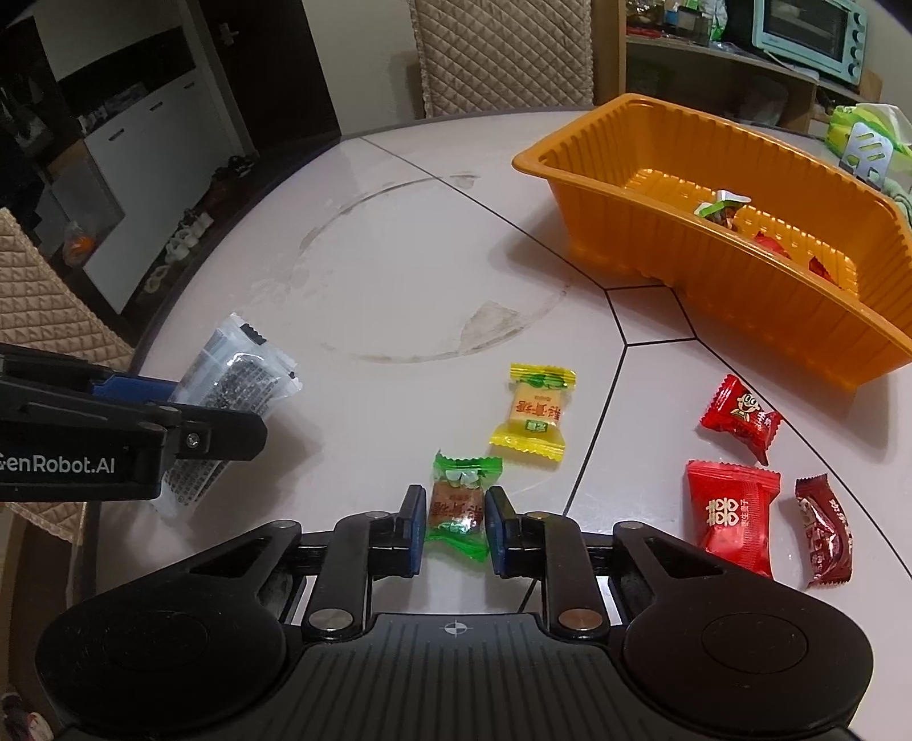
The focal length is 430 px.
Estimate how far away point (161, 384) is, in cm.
16.0
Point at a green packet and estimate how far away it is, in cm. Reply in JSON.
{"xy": [460, 479], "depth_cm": 14.9}
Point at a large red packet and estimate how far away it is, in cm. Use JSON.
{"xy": [729, 497], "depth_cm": 14.0}
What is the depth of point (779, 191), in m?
0.250
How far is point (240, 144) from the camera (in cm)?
232.3
